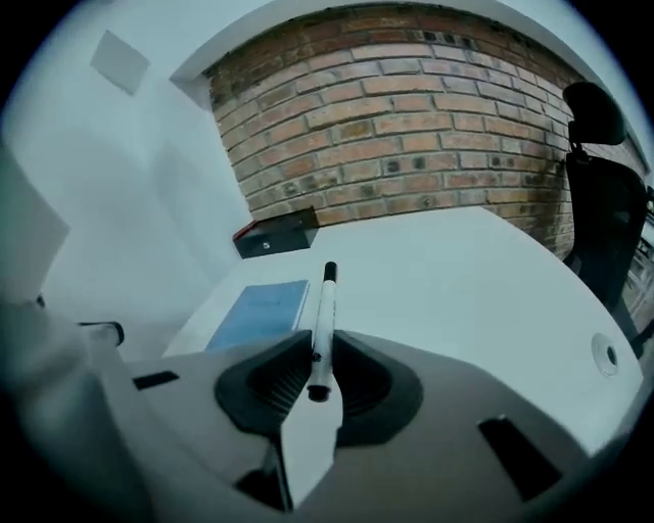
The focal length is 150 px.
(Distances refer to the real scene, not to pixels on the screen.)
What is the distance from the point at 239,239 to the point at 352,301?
0.388m

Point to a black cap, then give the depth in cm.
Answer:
[330,272], 16.5 cm

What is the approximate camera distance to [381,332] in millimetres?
172

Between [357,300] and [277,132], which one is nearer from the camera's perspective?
[357,300]

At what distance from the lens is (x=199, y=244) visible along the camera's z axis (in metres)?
0.360

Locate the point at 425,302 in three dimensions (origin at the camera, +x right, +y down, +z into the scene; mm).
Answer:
(137, 64, 186)

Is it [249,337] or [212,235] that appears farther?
[212,235]

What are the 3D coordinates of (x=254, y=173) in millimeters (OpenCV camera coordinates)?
(-239, -282, 458)

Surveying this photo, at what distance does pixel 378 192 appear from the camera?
0.435m

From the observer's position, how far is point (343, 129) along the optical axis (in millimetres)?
356

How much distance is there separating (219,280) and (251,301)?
8.74 inches

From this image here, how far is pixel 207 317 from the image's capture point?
27.1 centimetres

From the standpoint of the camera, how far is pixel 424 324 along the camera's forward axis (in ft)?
0.531

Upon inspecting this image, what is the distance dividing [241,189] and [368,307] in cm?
56.2

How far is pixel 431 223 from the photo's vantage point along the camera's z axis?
362mm

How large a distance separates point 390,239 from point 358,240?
80mm

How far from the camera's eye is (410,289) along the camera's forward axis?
21.4cm

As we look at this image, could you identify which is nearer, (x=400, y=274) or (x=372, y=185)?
(x=400, y=274)
